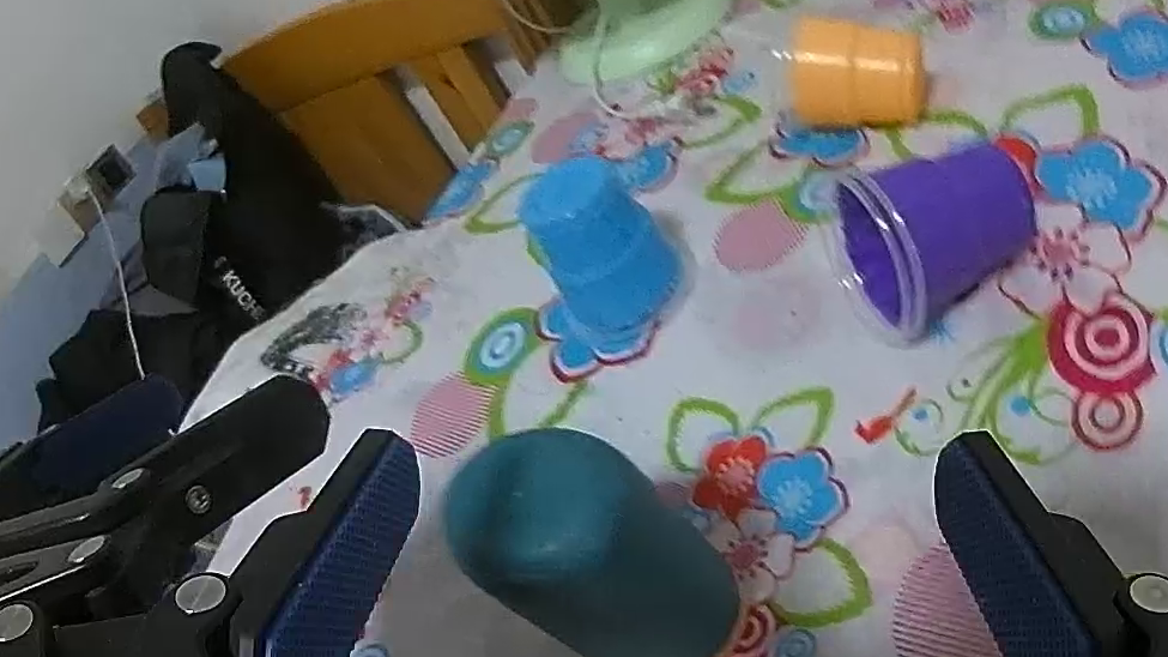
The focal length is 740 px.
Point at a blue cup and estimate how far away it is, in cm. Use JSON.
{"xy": [557, 522], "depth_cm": 18.3}
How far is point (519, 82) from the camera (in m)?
0.886
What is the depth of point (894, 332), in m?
0.319
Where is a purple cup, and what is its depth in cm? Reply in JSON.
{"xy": [930, 224], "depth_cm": 27.5}
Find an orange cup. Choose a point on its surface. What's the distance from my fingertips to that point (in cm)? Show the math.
Where the fingertips would meet: at (681, 445), depth: about 12.9 cm
Orange cup: at (849, 72), depth: about 39.9 cm
Forward = object depth - fingertip depth = 39.9 - 12.9 = 27.0 cm
Right of the fingertips: about 9.7 cm
Down from the fingertips: about -13.1 cm
Distance = sqrt(forward^2 + right^2 + down^2) = sqrt(27.0^2 + 9.7^2 + (-13.1)^2) = 31.5 cm
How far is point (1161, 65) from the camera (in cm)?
36.8
